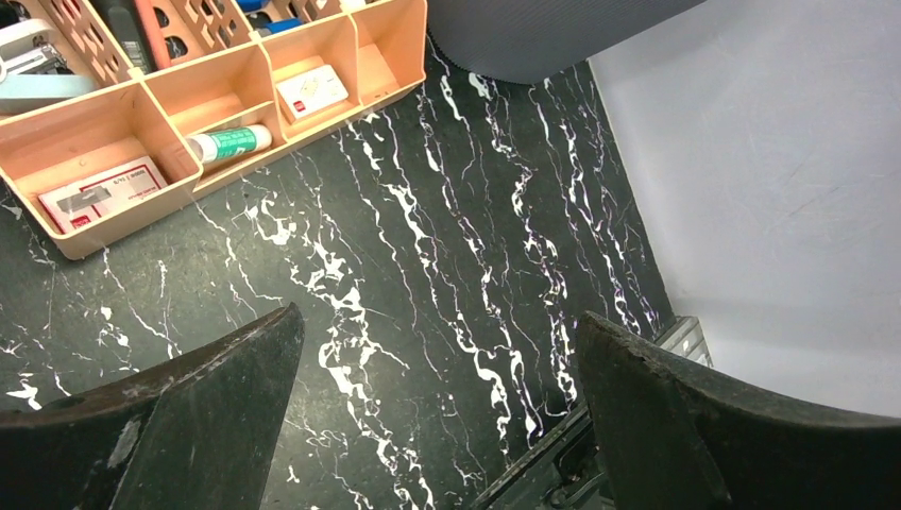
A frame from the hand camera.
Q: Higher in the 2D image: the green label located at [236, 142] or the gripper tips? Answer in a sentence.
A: In the 2D image, the green label located at [236, 142] appears higher than the gripper tips.
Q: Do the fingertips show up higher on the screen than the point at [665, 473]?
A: Yes.
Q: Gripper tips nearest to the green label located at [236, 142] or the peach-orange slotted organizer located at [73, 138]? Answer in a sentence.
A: The answer is the green label.
